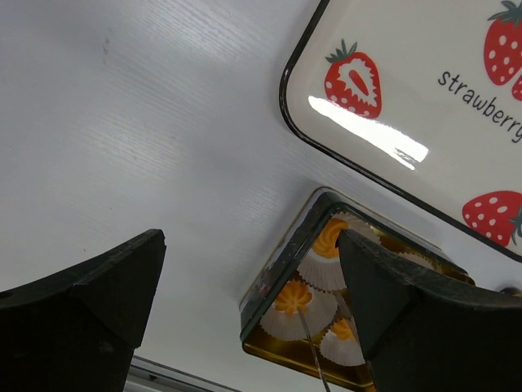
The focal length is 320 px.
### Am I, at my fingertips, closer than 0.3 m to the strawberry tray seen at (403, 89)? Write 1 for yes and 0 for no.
1

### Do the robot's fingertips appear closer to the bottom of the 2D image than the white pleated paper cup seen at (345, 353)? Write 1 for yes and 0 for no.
0

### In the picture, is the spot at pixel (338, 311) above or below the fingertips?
below

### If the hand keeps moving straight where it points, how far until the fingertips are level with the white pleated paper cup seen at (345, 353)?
1.1 cm

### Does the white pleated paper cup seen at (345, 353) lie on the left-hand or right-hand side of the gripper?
right

